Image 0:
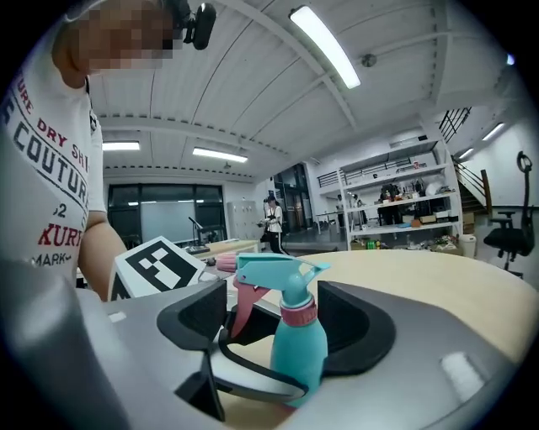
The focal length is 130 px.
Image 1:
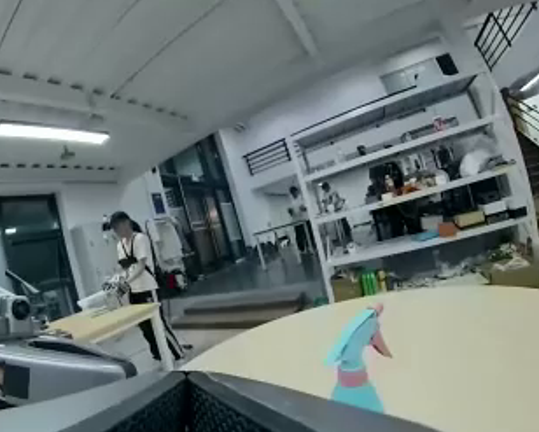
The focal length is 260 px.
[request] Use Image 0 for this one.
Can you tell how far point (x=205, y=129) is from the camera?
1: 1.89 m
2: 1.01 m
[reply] 1: 1.89 m
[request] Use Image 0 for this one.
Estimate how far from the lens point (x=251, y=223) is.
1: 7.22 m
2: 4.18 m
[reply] 2: 4.18 m
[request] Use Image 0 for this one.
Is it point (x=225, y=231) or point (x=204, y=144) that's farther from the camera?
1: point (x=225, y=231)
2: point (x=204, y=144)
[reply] 1: point (x=225, y=231)
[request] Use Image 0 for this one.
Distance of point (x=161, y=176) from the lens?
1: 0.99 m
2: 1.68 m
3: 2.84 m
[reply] 3: 2.84 m
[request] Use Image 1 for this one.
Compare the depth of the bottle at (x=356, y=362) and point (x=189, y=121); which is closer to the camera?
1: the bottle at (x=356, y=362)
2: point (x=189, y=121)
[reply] 1: the bottle at (x=356, y=362)
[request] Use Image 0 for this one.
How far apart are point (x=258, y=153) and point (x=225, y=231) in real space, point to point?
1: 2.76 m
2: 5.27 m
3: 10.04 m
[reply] 1: 2.76 m
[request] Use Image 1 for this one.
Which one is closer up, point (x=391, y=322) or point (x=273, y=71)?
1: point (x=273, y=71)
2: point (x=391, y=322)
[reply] 2: point (x=391, y=322)
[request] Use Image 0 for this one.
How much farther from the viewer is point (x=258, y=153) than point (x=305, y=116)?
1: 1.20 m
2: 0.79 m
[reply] 1: 1.20 m
